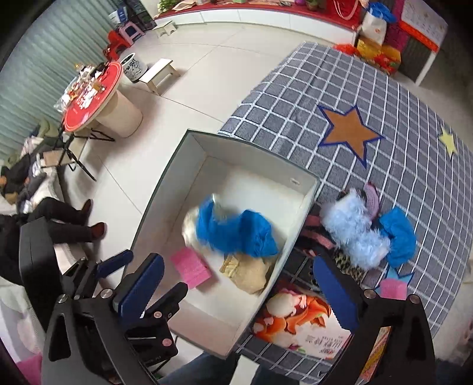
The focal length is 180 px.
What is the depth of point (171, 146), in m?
1.090
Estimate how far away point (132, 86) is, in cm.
139.4
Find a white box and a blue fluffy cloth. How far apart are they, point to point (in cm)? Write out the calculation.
White box: at (248, 177), depth ≈ 32.9 cm
Blue fluffy cloth: at (245, 233), depth ≈ 27.7 cm
Difference across the image ≈ 9.3 cm
Depth difference = 32.9 − 27.7 = 5.2 cm
Total distance = √(difference across the image² + depth difference²) = √(9.3² + 5.2²) = 10.7 cm
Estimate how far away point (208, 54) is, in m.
1.248
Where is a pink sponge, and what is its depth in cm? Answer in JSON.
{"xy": [188, 262], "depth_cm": 30.0}
